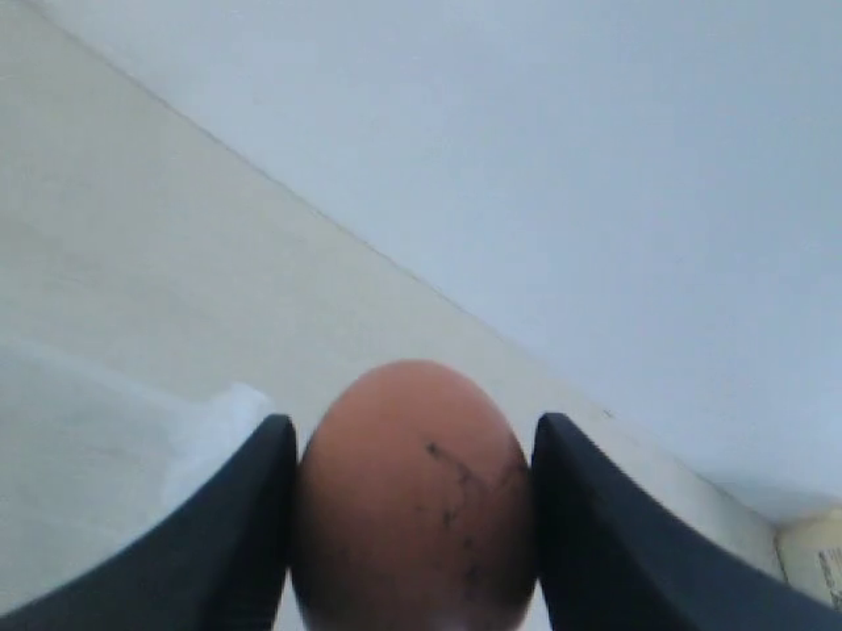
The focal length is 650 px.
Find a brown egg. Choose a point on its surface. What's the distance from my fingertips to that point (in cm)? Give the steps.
Where the fingertips would meet: pixel (416, 459), depth: about 12.0 cm
Brown egg: pixel (415, 506), depth: about 9.4 cm
Forward = object depth - fingertip depth = 9.4 - 12.0 = -2.6 cm
Right of the fingertips: about 0.0 cm
Down from the fingertips: about 0.0 cm
Total distance = sqrt(forward^2 + right^2 + down^2) = sqrt((-2.6)^2 + 0.0^2 + 0.0^2) = 2.6 cm
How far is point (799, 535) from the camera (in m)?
0.965
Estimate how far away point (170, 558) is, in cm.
7.3
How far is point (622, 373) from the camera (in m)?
0.711
